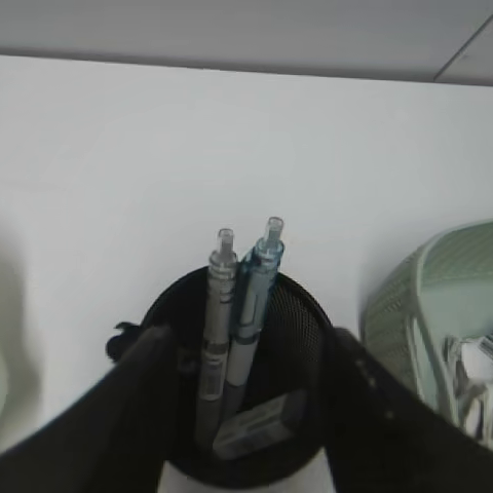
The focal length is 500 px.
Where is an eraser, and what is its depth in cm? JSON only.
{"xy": [262, 424], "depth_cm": 20.3}
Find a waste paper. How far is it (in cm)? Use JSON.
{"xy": [483, 354], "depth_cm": 31.7}
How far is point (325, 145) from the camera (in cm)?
36.0
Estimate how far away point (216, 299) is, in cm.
20.2
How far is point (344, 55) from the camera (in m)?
0.362
